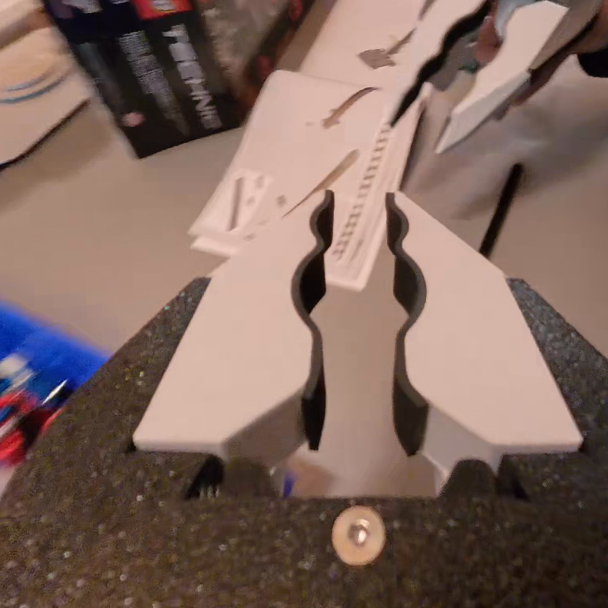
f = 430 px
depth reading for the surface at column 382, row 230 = 0.292 meters.
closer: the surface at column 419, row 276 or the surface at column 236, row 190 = The surface at column 419, row 276.
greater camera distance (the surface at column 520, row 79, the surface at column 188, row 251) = The surface at column 188, row 251.
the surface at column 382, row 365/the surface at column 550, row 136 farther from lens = The surface at column 550, row 136.
